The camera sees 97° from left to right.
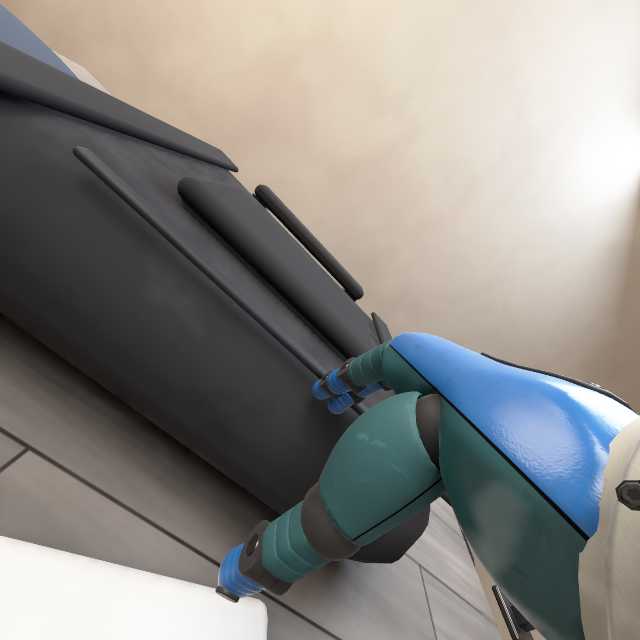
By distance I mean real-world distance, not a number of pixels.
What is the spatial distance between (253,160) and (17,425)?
4.823ft

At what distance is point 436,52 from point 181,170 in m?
1.45

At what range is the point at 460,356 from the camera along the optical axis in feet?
0.29

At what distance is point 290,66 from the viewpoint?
4.030 ft

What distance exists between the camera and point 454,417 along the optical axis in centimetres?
6.8

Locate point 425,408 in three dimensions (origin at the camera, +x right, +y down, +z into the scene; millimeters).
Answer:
(30, 25, 80)

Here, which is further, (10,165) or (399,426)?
(10,165)

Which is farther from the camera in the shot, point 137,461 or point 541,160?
point 541,160

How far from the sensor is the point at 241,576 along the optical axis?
103mm

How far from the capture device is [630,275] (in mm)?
1468

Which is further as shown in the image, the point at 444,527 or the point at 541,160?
the point at 541,160

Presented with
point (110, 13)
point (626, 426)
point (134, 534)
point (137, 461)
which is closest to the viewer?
point (626, 426)

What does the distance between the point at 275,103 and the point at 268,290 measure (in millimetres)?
1400

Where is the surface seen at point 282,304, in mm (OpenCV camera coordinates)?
(-37, -15, 274)

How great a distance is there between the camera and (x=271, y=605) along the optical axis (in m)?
0.21

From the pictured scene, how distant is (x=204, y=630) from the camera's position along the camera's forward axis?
160 millimetres

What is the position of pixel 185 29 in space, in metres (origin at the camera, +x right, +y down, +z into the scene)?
(-0.574, -1.240, 1.202)

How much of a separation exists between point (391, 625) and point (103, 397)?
13.90 inches

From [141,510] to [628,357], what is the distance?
2401 mm

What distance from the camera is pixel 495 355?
168.1 centimetres

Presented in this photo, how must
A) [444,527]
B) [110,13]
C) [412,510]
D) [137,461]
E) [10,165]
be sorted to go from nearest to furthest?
1. [412,510]
2. [10,165]
3. [137,461]
4. [444,527]
5. [110,13]

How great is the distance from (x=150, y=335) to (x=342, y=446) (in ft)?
0.49

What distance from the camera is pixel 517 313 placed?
5.178ft
